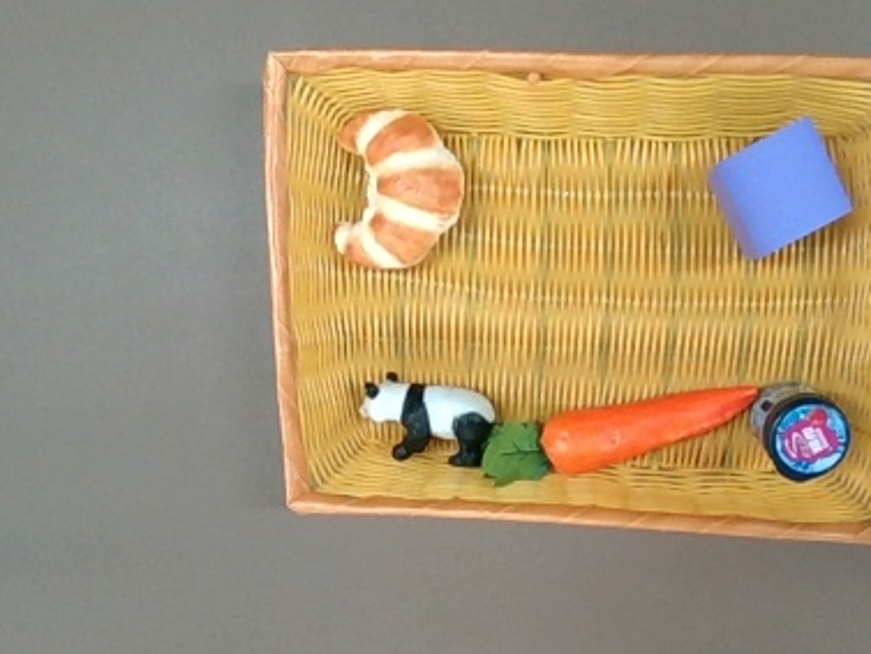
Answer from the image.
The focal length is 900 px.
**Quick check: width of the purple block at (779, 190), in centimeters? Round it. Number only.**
7

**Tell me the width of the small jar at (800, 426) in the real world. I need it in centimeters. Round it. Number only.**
5

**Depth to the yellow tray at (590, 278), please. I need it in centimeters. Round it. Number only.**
60

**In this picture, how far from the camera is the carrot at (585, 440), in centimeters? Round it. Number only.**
59

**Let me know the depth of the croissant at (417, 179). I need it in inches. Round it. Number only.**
22

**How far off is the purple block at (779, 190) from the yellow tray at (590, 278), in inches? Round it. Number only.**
5

